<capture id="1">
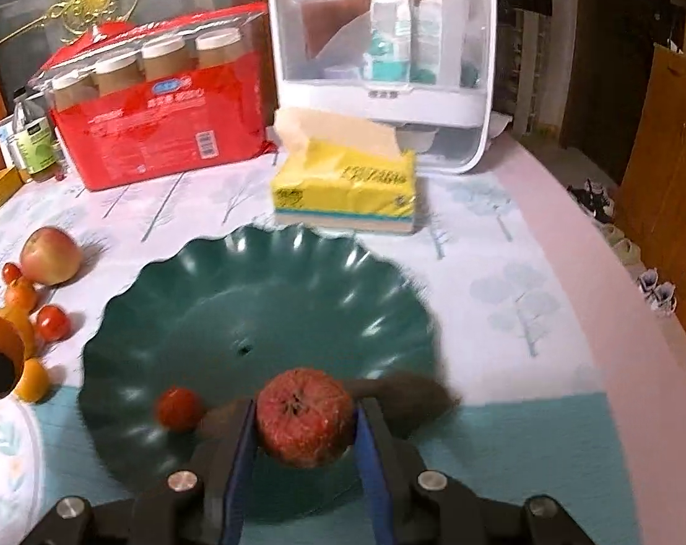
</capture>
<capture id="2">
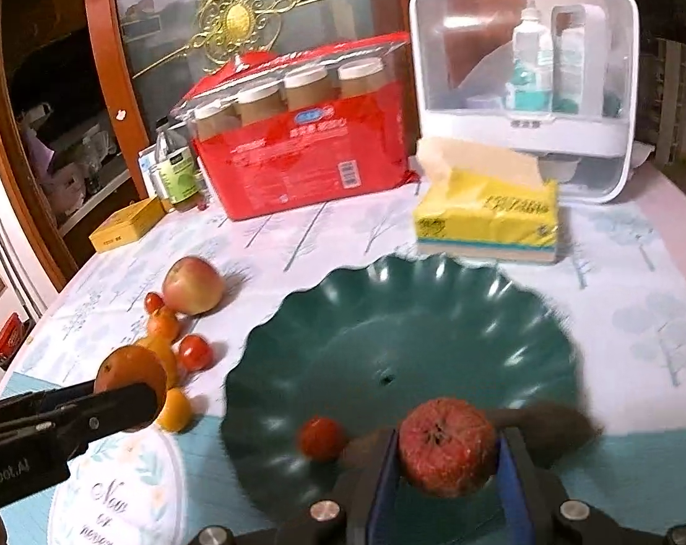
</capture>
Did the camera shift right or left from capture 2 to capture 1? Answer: right
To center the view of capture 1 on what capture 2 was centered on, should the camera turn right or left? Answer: left
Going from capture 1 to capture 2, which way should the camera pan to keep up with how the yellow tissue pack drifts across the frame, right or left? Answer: right
